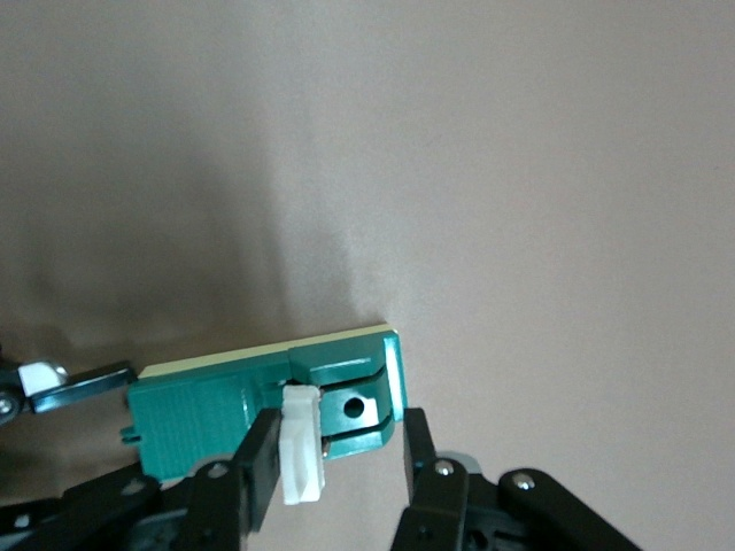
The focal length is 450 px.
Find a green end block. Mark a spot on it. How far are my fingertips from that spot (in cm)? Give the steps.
Where the fingertips would meet: pixel (341, 438), depth ≈ 16.4 cm
Green end block: pixel (195, 406), depth ≈ 18.6 cm
Ahead = object depth − fingertip depth = 18.6 − 16.4 = 2.2 cm
Right of the fingertips ≈ -6.3 cm
Down from the fingertips ≈ -0.5 cm
Straight-line distance = √(ahead² + right² + down²) = √(2.2² + (-6.3)² + (-0.5)²) = 6.7 cm
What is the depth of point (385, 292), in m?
0.231
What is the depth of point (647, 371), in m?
0.269
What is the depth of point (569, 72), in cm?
24.4
